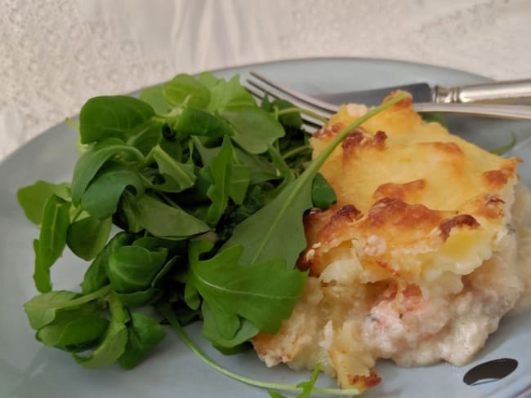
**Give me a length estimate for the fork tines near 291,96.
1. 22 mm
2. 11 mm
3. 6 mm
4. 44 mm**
4. 44 mm

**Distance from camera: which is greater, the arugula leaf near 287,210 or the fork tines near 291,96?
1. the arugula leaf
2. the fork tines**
2. the fork tines

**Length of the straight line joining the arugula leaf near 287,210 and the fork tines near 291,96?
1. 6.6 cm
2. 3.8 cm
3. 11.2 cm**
3. 11.2 cm

